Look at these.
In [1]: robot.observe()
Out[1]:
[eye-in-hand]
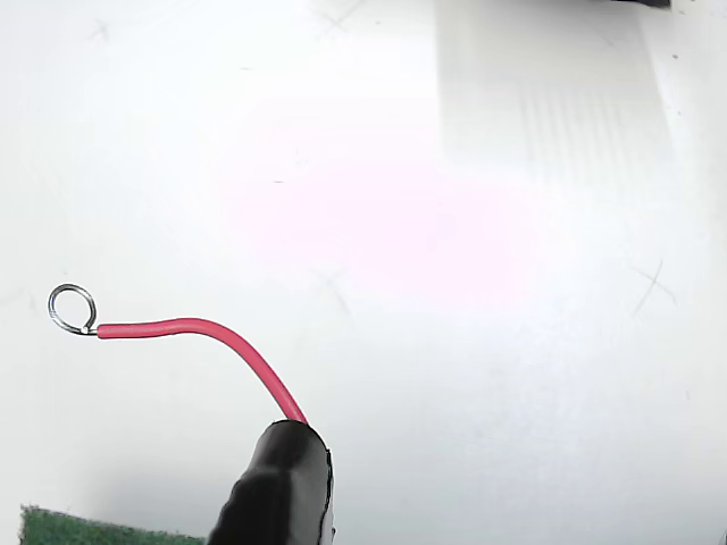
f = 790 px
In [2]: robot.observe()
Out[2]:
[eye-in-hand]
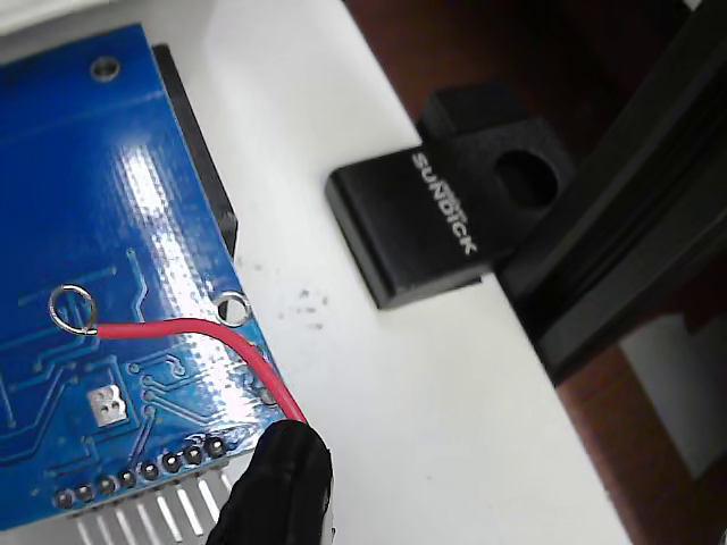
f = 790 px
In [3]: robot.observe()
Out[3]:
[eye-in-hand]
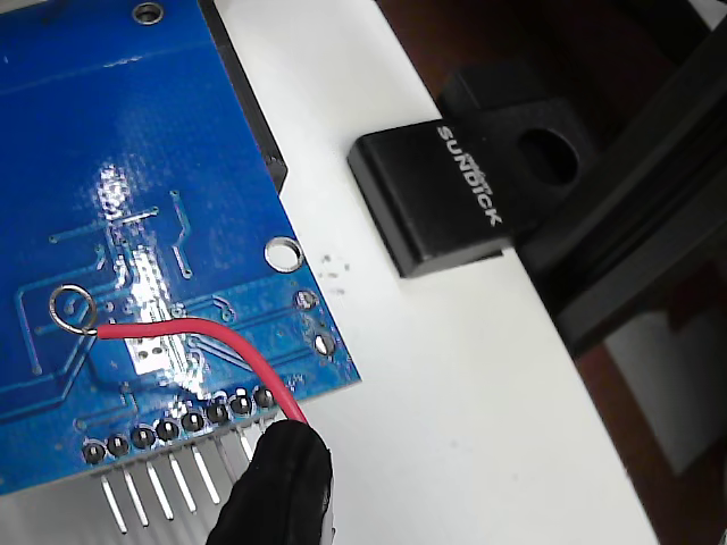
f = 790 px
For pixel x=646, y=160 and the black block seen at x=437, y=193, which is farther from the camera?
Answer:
The black block seen at x=437, y=193.
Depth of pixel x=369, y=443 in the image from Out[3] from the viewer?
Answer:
224mm.
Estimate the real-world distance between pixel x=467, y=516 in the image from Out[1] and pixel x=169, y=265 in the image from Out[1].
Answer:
125mm.
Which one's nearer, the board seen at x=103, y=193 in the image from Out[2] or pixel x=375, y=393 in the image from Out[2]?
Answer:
The board seen at x=103, y=193 in the image from Out[2].
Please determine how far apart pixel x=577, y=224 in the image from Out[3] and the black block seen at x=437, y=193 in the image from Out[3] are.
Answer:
47mm.
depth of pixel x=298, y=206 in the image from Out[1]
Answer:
260mm.
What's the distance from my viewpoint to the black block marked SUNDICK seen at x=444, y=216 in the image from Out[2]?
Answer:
265mm.
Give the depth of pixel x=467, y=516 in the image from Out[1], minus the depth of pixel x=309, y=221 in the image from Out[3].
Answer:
-35mm.
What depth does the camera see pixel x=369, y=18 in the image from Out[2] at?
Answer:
693mm.
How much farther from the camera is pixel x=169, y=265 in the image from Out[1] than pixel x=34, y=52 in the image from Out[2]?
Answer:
65mm.
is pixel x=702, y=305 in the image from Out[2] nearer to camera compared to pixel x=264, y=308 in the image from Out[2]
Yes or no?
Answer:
No.
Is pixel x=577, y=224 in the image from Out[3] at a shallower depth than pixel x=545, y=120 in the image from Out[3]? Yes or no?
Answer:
Yes.
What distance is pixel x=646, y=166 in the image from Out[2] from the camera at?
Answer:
201mm.
